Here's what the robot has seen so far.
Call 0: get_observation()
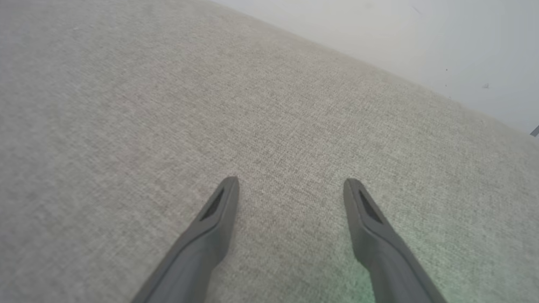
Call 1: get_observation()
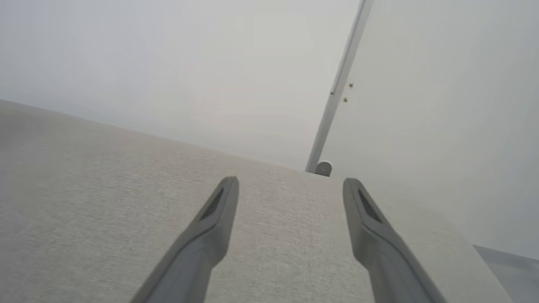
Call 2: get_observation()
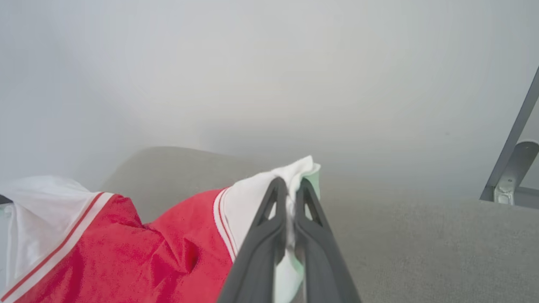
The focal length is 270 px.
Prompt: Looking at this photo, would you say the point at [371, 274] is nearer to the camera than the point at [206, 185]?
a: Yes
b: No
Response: a

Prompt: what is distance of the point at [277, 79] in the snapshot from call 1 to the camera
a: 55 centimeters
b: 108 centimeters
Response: a

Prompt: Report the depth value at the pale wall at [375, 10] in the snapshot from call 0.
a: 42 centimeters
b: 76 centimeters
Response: a

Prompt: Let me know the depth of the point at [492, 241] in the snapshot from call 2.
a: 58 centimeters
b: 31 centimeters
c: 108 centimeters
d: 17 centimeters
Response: b

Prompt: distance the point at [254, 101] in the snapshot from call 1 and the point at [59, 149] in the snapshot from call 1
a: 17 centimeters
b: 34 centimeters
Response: b

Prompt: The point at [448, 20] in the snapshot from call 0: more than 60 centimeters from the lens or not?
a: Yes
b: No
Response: b

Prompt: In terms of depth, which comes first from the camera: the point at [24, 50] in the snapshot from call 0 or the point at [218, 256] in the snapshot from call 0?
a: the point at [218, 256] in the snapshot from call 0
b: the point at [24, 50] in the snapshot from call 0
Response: a

